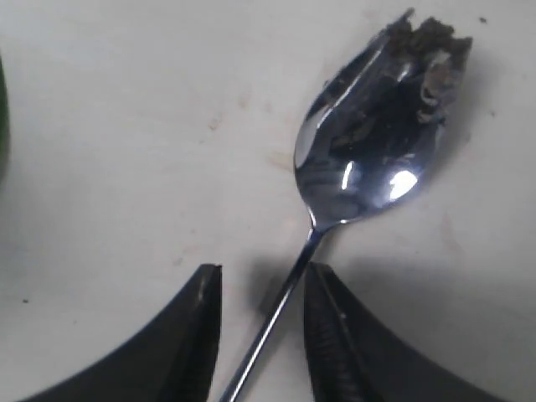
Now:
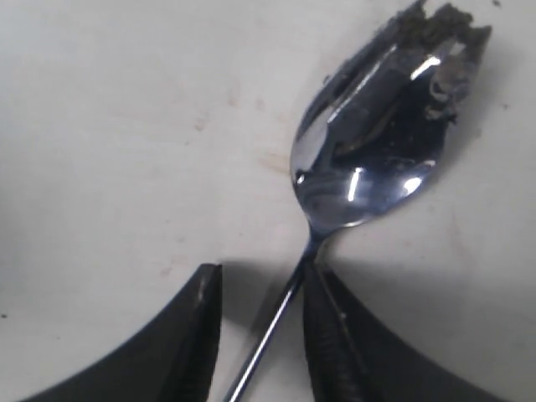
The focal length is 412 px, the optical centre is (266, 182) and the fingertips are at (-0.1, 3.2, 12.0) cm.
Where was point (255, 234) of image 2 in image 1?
[260, 229]
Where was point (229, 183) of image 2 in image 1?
[238, 181]
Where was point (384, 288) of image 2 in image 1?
[380, 281]
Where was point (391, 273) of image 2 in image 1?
[387, 268]
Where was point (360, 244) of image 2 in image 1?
[359, 239]
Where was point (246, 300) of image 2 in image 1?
[250, 291]
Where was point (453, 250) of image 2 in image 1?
[445, 246]
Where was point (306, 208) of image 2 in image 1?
[309, 204]
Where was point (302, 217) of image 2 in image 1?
[305, 211]
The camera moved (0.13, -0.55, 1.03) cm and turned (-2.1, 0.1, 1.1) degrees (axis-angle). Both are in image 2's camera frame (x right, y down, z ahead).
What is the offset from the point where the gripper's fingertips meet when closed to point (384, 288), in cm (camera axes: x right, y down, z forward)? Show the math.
Match in image 1: (380, 281)
Lens distortion: small
Without the rotation = (380, 281) rotated by (2.1, -0.1, -1.1) degrees = (380, 263)
Shift in y = 263 - 288 = -25 px
Pixels from centre = 263 - 182 = 81 px
Depth = (focal length × move down - pixels from centre × move ahead) / shift = (412 × (-0.55) - 81 × 1.03) / (-25) = (-226.6 - 83.43) / (-25) = -310.03 / (-25) = 12.4 cm
Right of the camera = (x - centre x) × depth / focal length = (384 - 266) × 12.4 / 412 = 3.6 cm
Down from the camera = (y - centre y) × depth / focal length = (288 - 182) × 12.4 / 412 = 3.2 cm
Offset = (right, down, depth) - fingertips = (3.6, 3.2, 12.4) - (-0.1, 3.2, 12.0) = (3.7, 0.0, 0.4) cm
Would closing now pinch that exact spot? maybe
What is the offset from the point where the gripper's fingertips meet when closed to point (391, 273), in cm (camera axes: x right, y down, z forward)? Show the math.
Match in image 1: (387, 268)
Lens distortion: small
Without the rotation = (387, 268) rotated by (2.1, -0.1, -1.1) degrees = (387, 250)
Shift in y = 250 - 273 = -23 px
Pixels from centre = 250 - 182 = 68 px
Depth = (focal length × move down - pixels from centre × move ahead) / shift = (412 × (-0.55) - 68 × 1.03) / (-23) = (-226.6 - 70.04) / (-23) = -296.64 / (-23) = 12.9 cm
Right of the camera = (x - centre x) × depth / focal length = (391 - 266) × 12.9 / 412 = 3.9 cm
Down from the camera = (y - centre y) × depth / focal length = (273 - 182) × 12.9 / 412 = 2.8 cm
Offset = (right, down, depth) - fingertips = (3.9, 2.8, 12.9) - (-0.1, 3.2, 12.0) = (4.0, -0.4, 0.9) cm
Would closing now pinch that exact spot? maybe
